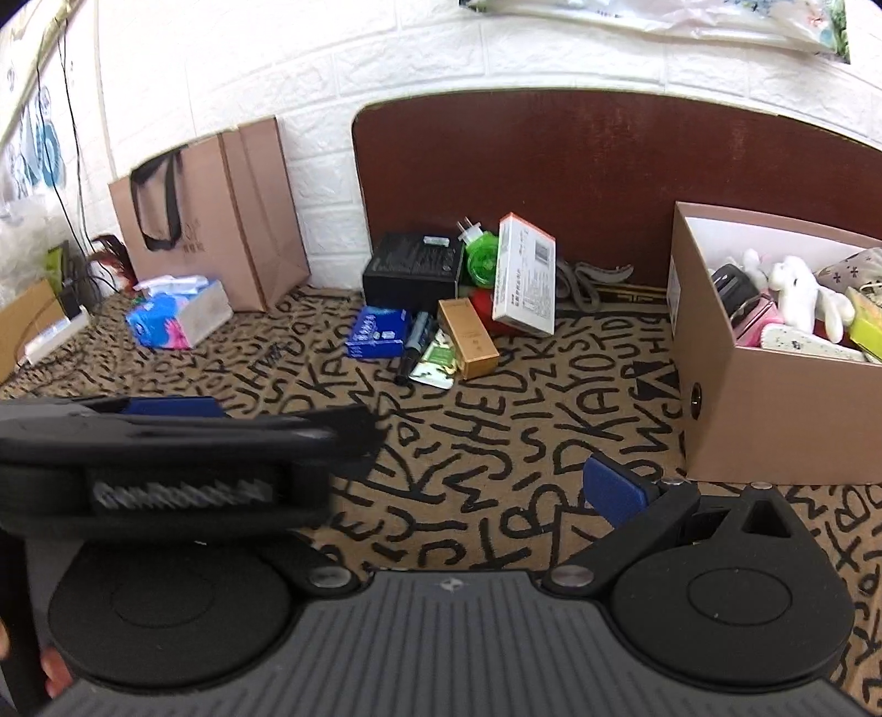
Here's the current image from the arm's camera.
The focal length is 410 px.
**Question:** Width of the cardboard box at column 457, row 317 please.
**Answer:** It measures about 3.2 centimetres.

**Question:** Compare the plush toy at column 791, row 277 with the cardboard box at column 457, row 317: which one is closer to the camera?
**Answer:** It looks like the plush toy is nearer.

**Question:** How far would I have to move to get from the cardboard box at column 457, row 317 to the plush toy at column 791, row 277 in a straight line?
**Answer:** ~30.2 centimetres

